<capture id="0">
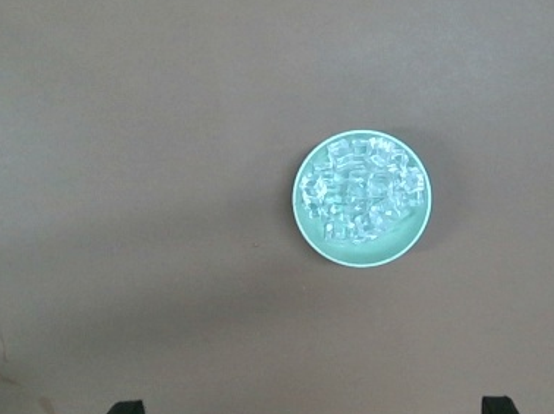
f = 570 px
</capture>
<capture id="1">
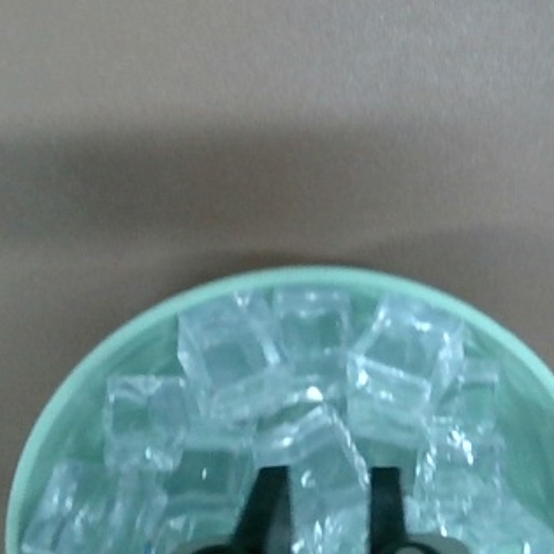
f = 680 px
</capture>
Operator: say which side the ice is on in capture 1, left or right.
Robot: left
